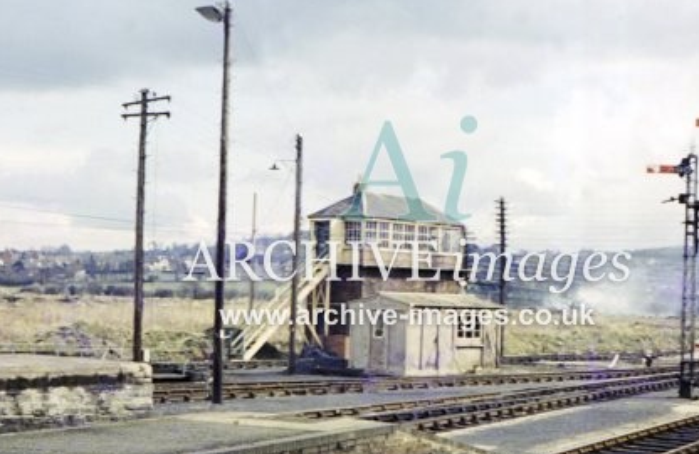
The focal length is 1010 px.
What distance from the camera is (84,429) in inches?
602

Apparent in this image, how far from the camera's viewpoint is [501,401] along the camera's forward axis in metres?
27.6

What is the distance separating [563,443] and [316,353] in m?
20.5

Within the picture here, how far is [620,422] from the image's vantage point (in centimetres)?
2379

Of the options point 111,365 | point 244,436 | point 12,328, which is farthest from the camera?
point 12,328

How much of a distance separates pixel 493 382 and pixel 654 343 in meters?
40.1

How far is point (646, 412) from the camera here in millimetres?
26252

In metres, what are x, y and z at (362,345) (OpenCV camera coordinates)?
(0.49, 4.52, 38.46)

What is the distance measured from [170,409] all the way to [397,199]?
79.6 feet

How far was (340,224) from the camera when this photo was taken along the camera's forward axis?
142 feet

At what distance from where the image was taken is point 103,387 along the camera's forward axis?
16597mm

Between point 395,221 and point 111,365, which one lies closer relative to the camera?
point 111,365

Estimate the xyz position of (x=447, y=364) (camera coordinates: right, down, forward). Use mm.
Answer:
(3769, 5250, 38494)

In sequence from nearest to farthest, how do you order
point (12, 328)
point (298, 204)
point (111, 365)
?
point (111, 365), point (298, 204), point (12, 328)

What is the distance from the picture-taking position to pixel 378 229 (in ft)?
142

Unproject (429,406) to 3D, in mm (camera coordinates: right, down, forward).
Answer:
(2044, 4581, 25727)

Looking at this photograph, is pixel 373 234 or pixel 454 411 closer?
pixel 454 411

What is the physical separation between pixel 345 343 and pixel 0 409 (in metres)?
28.1

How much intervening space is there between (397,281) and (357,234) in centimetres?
270

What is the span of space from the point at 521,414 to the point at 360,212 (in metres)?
19.1

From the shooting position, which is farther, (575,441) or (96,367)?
(575,441)

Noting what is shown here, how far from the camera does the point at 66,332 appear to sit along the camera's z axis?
45116 millimetres

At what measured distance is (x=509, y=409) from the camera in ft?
81.9
